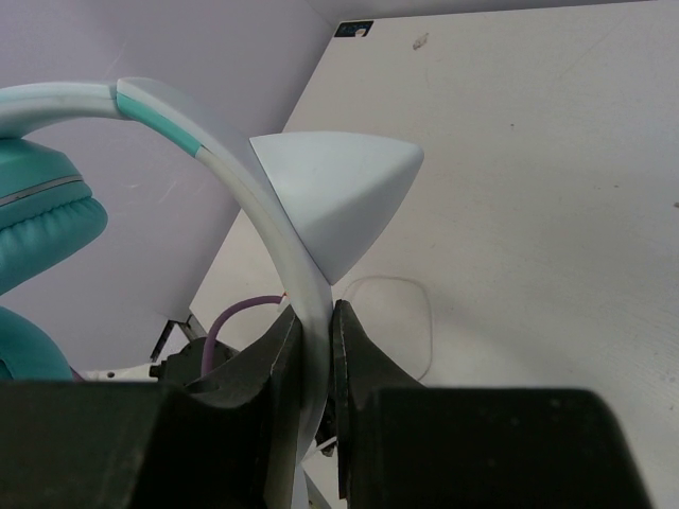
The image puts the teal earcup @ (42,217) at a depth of 10.8 cm.
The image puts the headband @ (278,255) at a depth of 11.0 cm.
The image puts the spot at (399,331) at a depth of 53.7 cm.
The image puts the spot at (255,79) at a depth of 84.9 cm.
